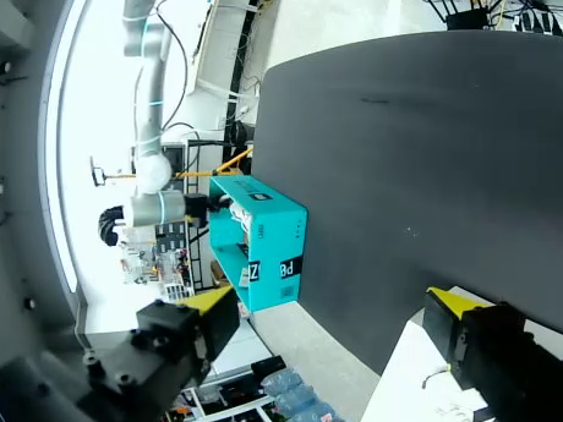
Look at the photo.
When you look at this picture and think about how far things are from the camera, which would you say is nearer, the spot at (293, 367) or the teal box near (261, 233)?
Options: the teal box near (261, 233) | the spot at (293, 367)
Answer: the teal box near (261, 233)
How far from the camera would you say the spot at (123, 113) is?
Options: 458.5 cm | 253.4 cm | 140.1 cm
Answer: 253.4 cm
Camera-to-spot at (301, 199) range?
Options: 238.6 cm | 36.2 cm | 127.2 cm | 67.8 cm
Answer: 67.8 cm
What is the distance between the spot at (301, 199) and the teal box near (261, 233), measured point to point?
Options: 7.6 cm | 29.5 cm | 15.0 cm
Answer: 15.0 cm
